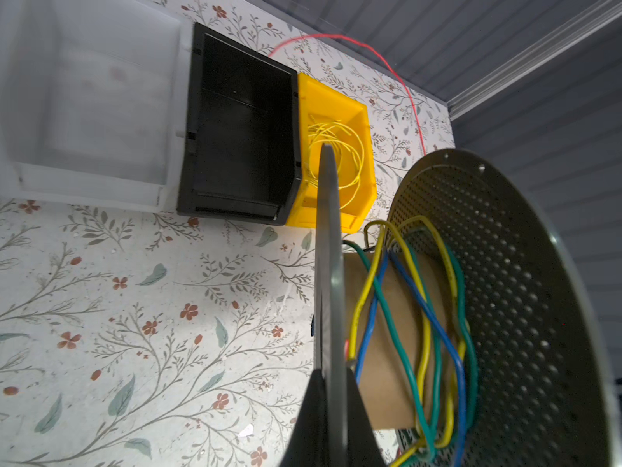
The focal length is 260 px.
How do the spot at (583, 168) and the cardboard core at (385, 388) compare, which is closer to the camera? cardboard core at (385, 388)
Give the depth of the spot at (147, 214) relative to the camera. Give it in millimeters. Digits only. 292
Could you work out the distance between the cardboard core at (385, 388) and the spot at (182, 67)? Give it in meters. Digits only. 0.305
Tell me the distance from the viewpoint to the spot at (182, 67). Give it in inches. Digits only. 10.4
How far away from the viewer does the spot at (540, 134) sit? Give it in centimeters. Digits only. 58.4
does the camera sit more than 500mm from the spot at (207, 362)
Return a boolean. False
